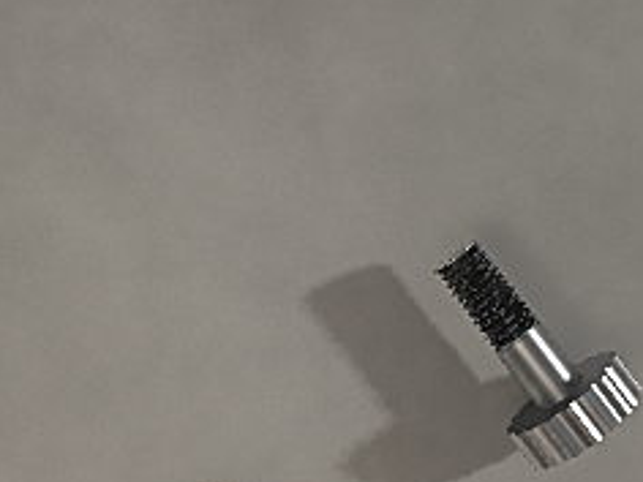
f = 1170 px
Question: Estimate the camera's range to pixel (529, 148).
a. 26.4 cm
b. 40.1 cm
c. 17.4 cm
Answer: a

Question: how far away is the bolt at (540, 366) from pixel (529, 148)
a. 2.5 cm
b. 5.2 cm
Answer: b

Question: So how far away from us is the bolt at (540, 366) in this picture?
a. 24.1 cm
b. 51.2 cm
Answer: a

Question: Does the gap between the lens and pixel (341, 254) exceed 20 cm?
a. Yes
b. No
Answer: a

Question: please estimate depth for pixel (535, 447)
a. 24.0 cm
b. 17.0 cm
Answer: a

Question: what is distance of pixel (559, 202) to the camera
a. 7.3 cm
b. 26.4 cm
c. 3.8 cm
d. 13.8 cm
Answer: b

